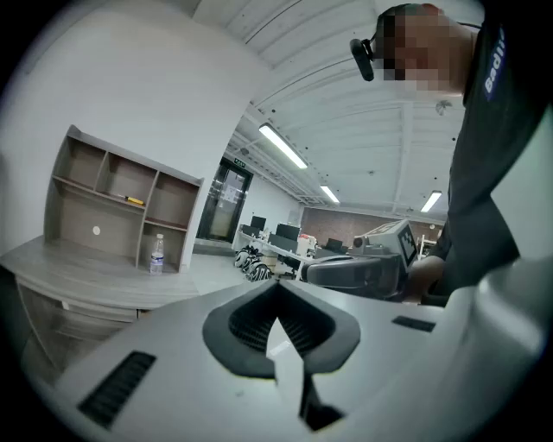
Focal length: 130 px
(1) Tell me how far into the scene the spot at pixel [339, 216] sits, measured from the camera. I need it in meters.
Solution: 4.92
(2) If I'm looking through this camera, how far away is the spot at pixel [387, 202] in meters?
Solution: 3.46
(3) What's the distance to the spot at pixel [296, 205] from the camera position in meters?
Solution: 5.42
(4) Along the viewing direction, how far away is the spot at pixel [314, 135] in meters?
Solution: 2.18
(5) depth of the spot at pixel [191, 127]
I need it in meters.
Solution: 0.67
